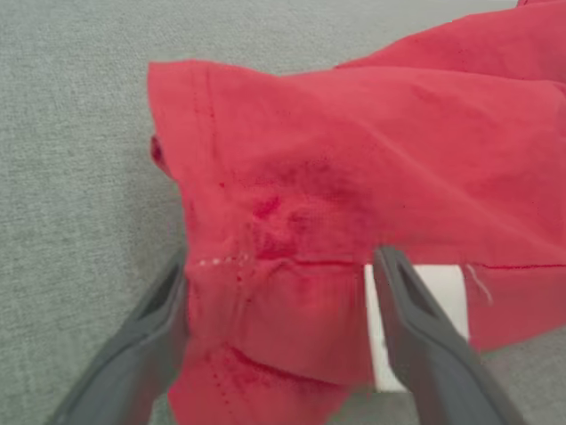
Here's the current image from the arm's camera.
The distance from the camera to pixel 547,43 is 23.5 cm.
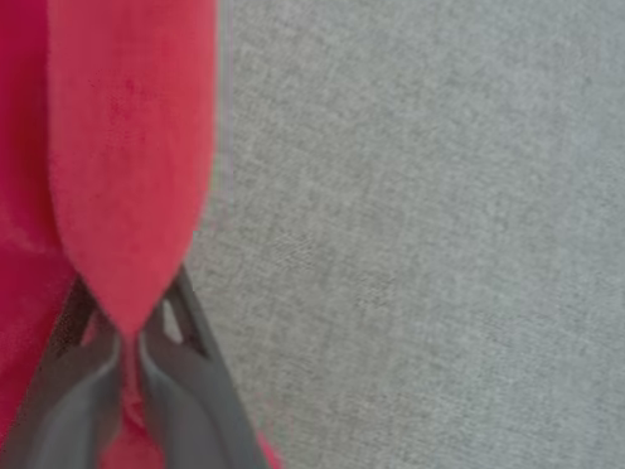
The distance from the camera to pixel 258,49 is 16.7 cm.
